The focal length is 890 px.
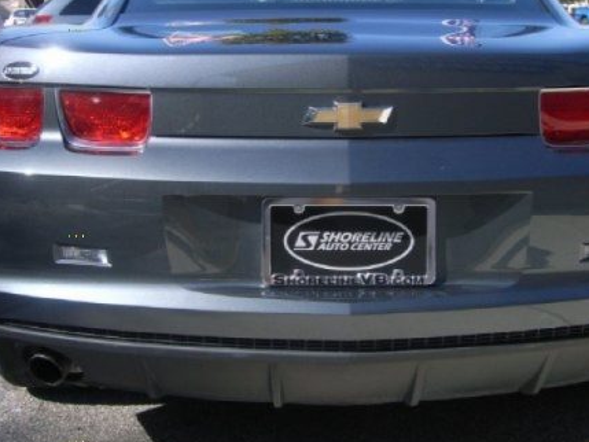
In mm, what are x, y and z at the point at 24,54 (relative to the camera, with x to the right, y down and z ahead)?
(-682, -422, 2269)

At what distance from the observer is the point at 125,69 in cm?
216

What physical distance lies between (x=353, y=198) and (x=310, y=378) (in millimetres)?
449

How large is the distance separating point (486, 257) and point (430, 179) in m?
0.24

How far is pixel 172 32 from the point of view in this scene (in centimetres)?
241

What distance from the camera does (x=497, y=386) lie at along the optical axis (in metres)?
2.27

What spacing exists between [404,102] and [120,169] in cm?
69

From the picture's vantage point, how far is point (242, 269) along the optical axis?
7.00 feet

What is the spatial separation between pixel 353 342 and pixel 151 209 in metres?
0.57

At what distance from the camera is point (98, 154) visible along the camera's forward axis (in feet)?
7.11

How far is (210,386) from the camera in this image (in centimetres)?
224

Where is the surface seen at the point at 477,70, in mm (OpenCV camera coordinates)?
(443, -365, 2126)

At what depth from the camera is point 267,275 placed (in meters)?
2.13

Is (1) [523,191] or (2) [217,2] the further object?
(2) [217,2]

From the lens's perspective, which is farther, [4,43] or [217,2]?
[217,2]

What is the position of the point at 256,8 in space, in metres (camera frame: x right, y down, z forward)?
(-0.12, -0.69, 2.86)

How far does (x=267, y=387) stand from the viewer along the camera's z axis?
2.21m

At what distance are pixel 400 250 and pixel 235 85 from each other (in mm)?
554

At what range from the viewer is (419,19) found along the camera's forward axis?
102 inches

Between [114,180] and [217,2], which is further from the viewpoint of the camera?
[217,2]

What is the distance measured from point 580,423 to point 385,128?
54.6 inches
